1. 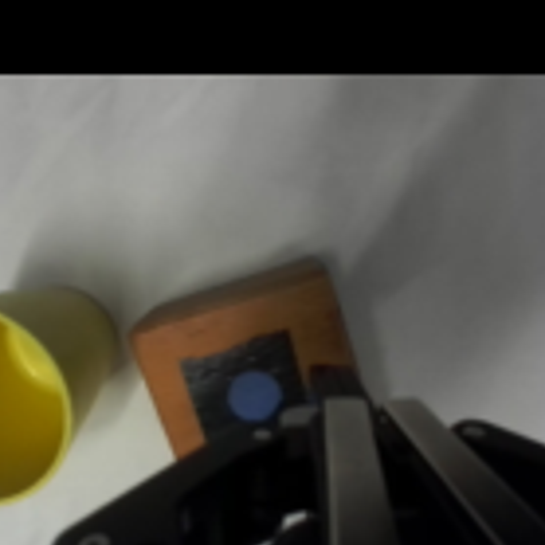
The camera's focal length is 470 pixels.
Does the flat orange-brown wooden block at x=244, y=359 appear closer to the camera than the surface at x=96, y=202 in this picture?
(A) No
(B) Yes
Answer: (B) Yes
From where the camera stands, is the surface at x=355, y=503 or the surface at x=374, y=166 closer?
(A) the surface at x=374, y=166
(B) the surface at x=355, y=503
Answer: (B) the surface at x=355, y=503
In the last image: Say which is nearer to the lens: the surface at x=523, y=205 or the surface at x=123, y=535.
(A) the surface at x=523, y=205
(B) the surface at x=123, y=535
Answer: (B) the surface at x=123, y=535
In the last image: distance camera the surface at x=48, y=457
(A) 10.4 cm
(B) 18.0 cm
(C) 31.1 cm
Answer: (B) 18.0 cm
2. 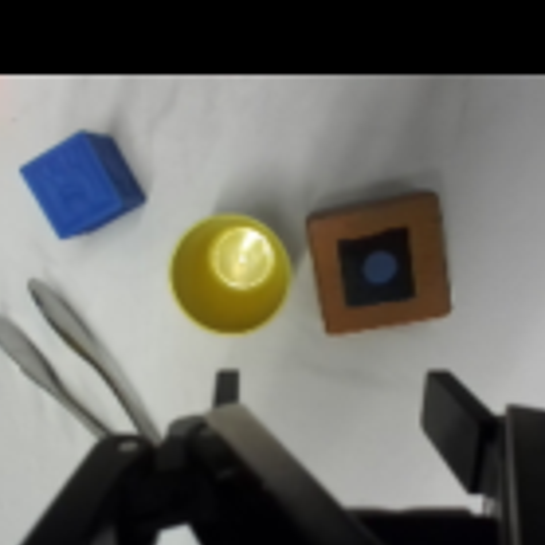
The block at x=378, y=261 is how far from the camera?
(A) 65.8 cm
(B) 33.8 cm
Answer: (B) 33.8 cm
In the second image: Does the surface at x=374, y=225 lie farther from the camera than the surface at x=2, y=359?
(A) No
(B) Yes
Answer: (A) No
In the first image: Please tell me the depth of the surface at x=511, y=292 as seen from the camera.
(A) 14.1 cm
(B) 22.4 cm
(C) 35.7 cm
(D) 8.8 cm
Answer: (B) 22.4 cm
